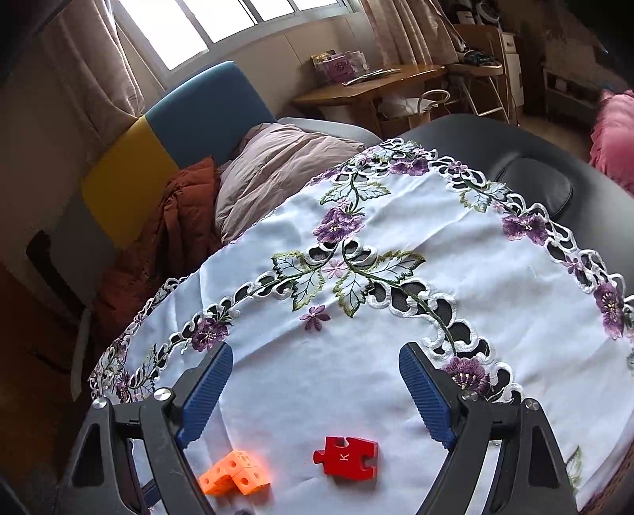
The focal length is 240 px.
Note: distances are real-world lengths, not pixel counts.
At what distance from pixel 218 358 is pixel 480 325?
0.620 ft

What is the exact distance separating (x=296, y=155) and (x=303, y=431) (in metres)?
0.476

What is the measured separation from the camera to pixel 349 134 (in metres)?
0.480

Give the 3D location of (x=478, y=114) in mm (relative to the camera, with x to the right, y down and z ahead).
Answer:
(1066, -1063, 1056)

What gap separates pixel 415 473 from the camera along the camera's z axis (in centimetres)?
12.0

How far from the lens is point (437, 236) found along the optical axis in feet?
0.753

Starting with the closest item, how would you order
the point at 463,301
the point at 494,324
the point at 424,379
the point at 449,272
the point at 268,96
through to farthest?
the point at 424,379 < the point at 494,324 < the point at 463,301 < the point at 449,272 < the point at 268,96

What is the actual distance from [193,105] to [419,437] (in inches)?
38.41

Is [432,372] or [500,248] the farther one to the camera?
[500,248]

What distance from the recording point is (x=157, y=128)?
1.930 ft

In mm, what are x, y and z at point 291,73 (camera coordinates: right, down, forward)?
(-118, -983, 867)

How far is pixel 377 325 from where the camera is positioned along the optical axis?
0.676ft

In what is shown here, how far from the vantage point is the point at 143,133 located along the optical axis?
1.885ft

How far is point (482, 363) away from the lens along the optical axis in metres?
0.146

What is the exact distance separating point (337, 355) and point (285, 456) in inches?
4.06

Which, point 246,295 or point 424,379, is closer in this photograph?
point 424,379

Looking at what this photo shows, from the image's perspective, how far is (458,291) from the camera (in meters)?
0.189

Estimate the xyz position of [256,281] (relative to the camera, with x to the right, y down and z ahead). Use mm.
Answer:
(-75, 6, 299)

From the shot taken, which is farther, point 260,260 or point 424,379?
point 260,260

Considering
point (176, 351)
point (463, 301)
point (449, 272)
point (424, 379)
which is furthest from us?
point (176, 351)

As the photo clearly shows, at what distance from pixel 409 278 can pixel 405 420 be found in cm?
12.8

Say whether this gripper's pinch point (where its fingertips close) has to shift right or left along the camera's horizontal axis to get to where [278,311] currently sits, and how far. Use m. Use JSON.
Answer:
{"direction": "left", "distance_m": 0.041}

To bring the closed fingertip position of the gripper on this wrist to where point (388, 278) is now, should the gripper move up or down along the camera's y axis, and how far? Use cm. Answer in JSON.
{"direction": "up", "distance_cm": 3.5}

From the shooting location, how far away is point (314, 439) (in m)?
0.166

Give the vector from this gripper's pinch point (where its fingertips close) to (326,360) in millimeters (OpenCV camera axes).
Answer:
(8, 37, 77)

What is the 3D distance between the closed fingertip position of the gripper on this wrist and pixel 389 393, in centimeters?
8.6

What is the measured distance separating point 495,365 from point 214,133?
2.995 ft
